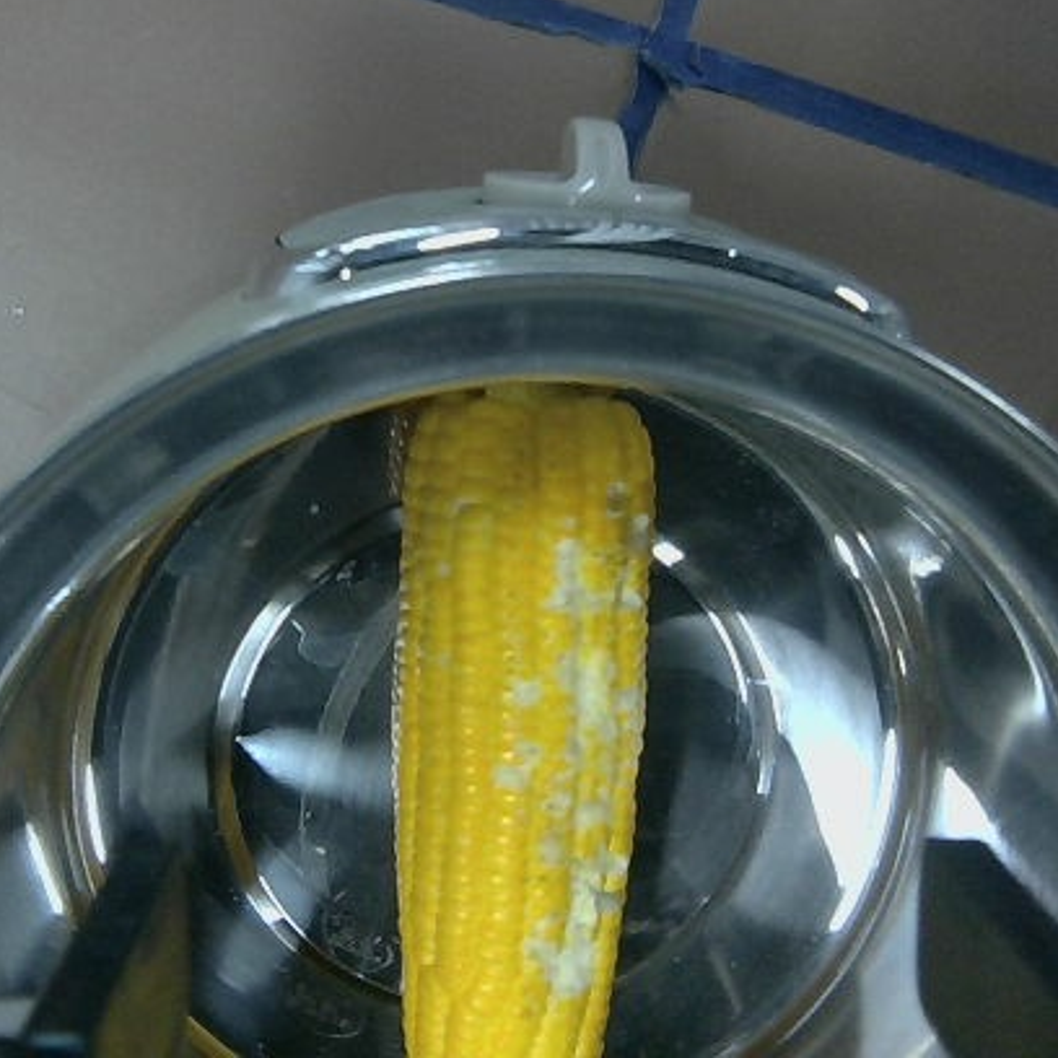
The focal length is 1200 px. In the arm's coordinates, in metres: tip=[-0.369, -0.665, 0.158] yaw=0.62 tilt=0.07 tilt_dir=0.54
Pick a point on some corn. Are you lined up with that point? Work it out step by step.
Corn: at (530, 475)
Where the gripper would land: (492, 703)
Error right in the picture ~ 0.008 m
Error up in the picture ~ 0.044 m
Picture right, in the arm's axes = (cos(yaw), sin(yaw)) = (cos(0.62), sin(0.62)) = (0.814, 0.581)
Picture up, in the arm's axes = (-sin(yaw), cos(yaw)) = (-0.581, 0.814)
Move = error right * picture right + error up * picture up = 0.008 * (0.814, 0.581) + 0.044 * (-0.581, 0.814) = (-0.019, 0.040) m
New position = tip + move = (-0.369, -0.665) + (-0.019, 0.040) = (-0.388, -0.625) m
Length of the move = sqrt((-0.019)**2 + 0.040**2) = 0.044 m
Lined up (within 0.02 m)? 0.044 >= 0.02, so no
